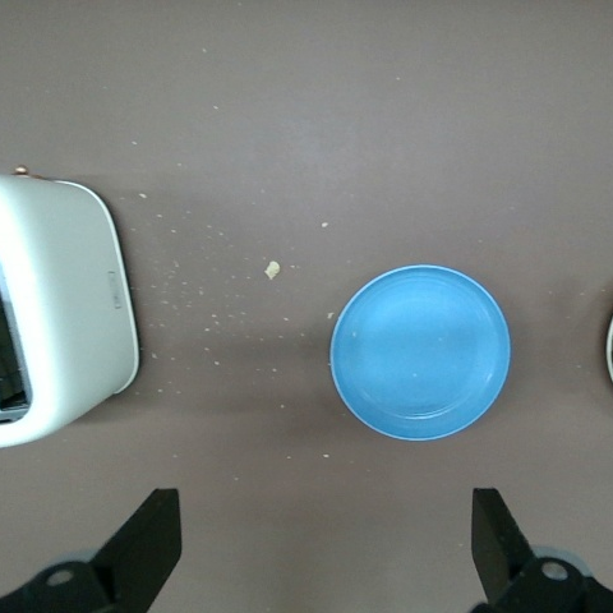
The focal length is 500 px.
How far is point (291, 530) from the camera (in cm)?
59.9
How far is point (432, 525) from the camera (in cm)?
60.5
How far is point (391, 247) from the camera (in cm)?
54.7
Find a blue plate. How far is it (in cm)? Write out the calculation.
Position in the image: (422, 344)
Edge pixels: (331, 353), (510, 353)
Size in the image = 510 - 331 = 179 px
True size ≈ 19.8 cm
Distance from the camera = focal length * true size / size in the image = 500 * 19.8 / 179 = 55.3 cm
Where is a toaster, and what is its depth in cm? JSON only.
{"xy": [41, 328], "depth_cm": 38.8}
